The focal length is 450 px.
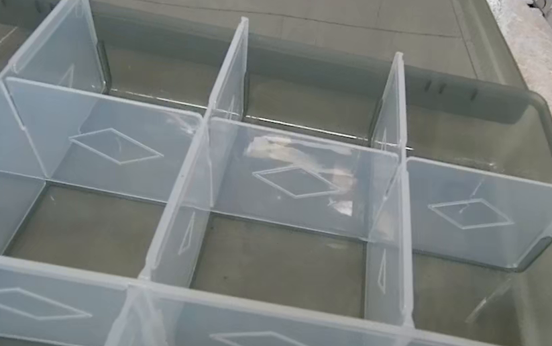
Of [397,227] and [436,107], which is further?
[436,107]

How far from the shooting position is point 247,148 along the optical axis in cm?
18.0

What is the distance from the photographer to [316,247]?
0.676 ft

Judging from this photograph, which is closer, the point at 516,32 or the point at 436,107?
the point at 436,107

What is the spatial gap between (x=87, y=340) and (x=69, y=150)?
0.247 ft

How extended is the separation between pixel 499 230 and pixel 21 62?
0.666 feet

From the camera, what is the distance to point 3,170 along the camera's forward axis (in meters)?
0.183

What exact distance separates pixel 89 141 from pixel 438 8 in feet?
0.901

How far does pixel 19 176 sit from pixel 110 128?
0.040 m

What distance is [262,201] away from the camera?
0.665 ft

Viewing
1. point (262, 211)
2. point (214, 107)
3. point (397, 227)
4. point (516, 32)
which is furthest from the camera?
point (516, 32)

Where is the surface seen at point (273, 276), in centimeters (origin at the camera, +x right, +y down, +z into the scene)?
(0.0, 4.2, 19.6)

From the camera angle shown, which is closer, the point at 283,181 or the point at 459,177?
the point at 459,177

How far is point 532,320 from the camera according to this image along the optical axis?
0.190 m

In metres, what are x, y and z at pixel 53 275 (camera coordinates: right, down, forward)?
(-0.060, 0.026, 0.132)

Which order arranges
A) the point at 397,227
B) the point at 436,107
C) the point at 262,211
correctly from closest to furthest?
the point at 397,227 → the point at 262,211 → the point at 436,107

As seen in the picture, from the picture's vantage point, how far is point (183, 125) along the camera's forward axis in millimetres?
182

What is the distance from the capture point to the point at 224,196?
204 millimetres

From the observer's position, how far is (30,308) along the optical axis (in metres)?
0.151

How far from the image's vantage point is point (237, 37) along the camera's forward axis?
8.10 inches

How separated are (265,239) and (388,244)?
6.5 cm

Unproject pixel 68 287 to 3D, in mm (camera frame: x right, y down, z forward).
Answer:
(-58, 30, 136)

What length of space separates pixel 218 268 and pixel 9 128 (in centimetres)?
9.4
